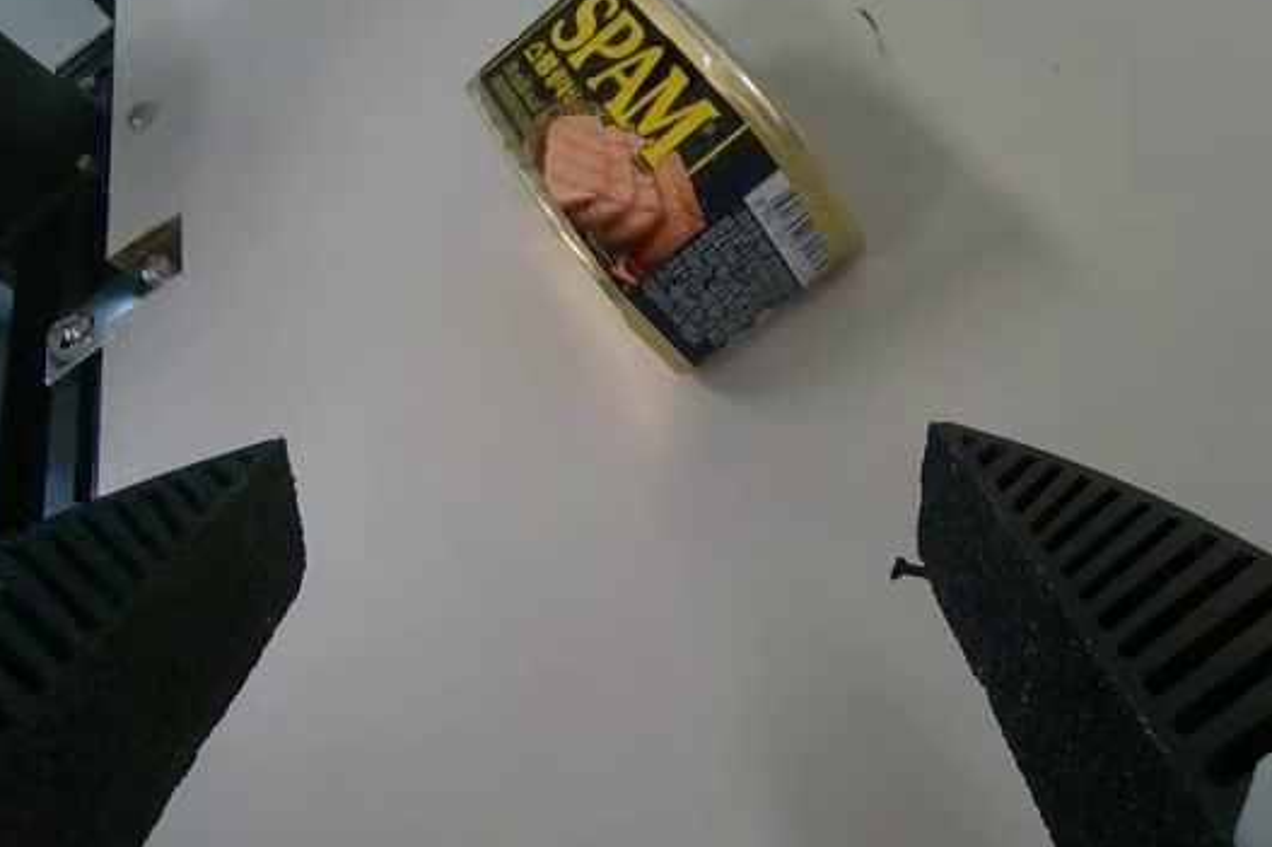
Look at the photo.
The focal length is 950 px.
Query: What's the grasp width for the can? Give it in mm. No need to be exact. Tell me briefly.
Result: The width of the can is 48 mm.
